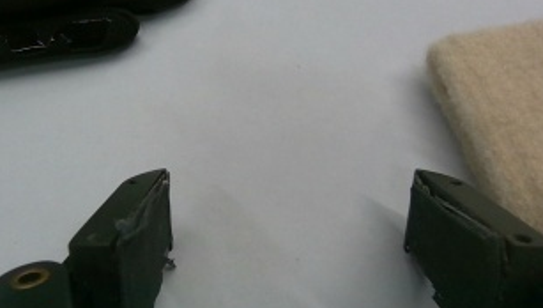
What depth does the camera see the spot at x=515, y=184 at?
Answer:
100 millimetres
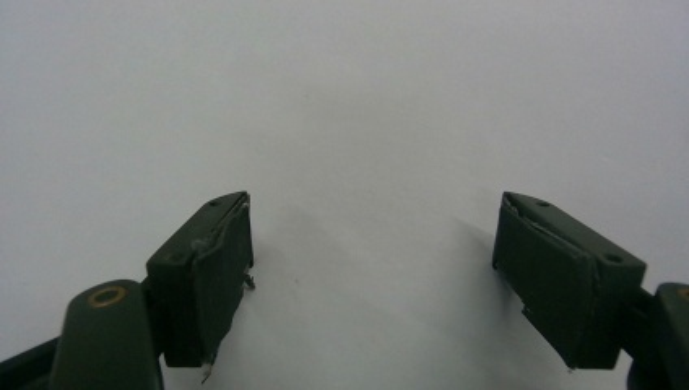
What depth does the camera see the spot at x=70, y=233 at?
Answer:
111 millimetres
